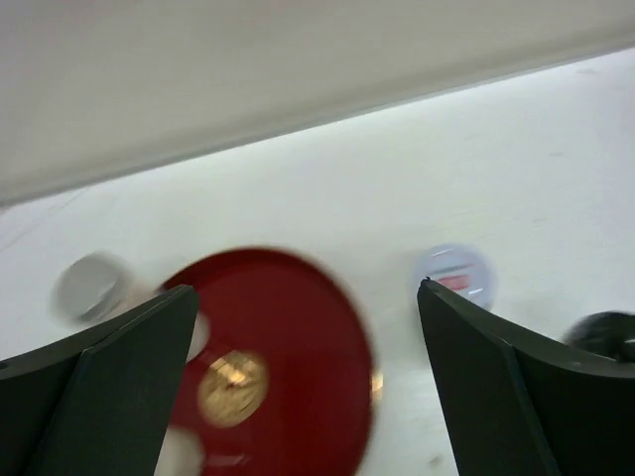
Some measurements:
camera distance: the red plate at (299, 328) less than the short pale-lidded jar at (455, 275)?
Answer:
no
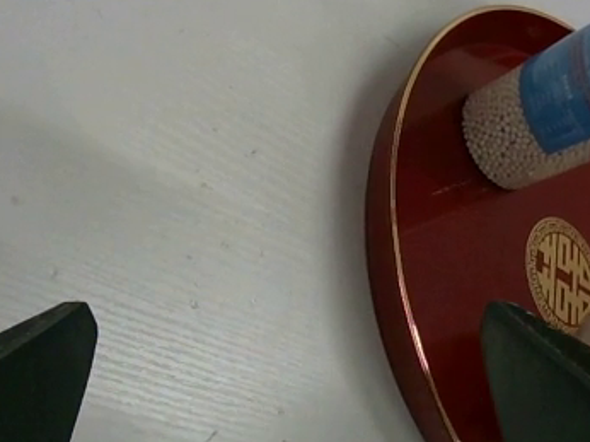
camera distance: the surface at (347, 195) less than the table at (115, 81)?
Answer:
no
